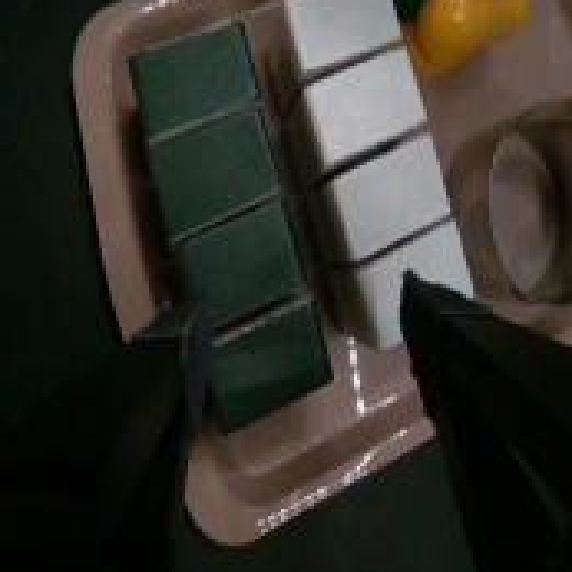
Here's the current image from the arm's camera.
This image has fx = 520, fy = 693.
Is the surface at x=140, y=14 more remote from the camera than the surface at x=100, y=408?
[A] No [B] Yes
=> [B] Yes
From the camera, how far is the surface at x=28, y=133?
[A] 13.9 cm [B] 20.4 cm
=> [B] 20.4 cm
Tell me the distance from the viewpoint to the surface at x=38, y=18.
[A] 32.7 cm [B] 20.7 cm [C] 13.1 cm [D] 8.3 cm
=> [B] 20.7 cm
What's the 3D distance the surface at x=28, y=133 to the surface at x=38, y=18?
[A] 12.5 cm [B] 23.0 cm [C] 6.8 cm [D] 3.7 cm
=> [D] 3.7 cm
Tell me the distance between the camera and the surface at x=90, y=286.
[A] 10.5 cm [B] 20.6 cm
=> [B] 20.6 cm
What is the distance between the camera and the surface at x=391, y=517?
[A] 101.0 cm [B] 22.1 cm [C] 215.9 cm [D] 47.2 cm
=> [B] 22.1 cm
